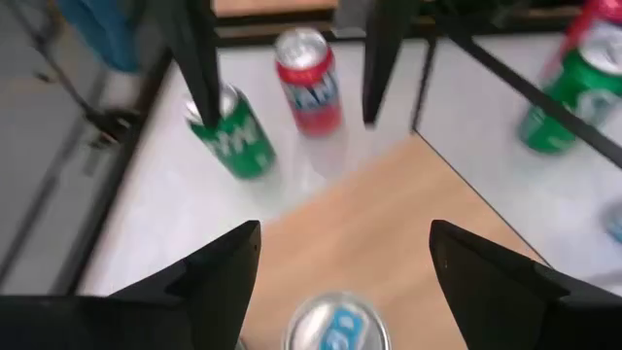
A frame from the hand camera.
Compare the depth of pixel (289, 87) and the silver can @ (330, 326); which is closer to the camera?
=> silver can @ (330, 326)
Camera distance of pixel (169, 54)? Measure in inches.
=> 21.1
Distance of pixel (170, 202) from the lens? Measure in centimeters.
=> 41.3
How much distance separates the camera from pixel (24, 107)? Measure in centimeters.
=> 192.6
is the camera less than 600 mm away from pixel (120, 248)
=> Yes
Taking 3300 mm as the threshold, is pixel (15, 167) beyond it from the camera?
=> No
